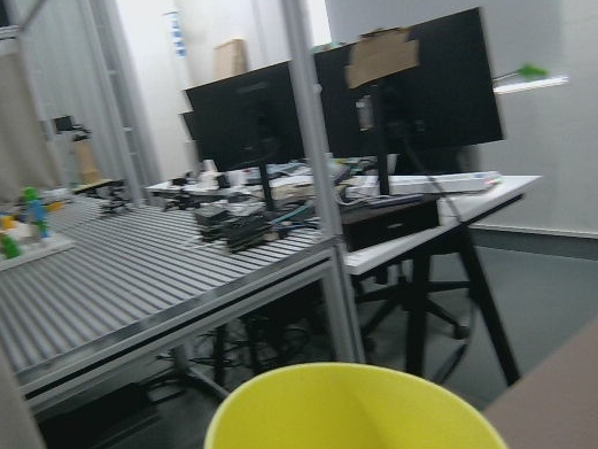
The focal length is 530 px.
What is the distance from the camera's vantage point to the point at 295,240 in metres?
1.237

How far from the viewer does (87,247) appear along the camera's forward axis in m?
1.667

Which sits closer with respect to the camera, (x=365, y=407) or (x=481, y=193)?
(x=365, y=407)

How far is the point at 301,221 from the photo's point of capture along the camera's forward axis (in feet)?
4.480

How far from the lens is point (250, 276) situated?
105.4cm

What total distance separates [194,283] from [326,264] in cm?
27.4

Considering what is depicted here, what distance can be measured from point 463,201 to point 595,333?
0.813 m

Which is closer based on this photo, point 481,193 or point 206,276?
point 206,276

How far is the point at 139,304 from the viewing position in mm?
1035

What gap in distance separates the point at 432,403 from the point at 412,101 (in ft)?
4.555

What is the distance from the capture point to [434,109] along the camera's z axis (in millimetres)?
1412

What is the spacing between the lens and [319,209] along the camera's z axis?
1.109 meters

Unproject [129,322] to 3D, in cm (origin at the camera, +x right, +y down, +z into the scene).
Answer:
(-30.7, 17.7, 96.6)

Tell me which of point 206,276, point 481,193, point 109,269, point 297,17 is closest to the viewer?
point 297,17

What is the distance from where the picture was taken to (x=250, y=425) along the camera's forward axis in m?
0.136

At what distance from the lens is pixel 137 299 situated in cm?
107.6

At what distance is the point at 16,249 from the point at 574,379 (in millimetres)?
1514

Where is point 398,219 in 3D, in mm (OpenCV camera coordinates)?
(247, -11, 1318)

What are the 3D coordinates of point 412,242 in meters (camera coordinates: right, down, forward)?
(0.277, 0.045, 1.298)

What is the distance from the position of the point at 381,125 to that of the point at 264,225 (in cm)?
43.4

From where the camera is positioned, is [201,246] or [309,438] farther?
[201,246]

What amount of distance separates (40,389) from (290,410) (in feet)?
2.695

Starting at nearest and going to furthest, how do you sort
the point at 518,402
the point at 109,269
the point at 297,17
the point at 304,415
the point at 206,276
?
1. the point at 304,415
2. the point at 518,402
3. the point at 297,17
4. the point at 206,276
5. the point at 109,269
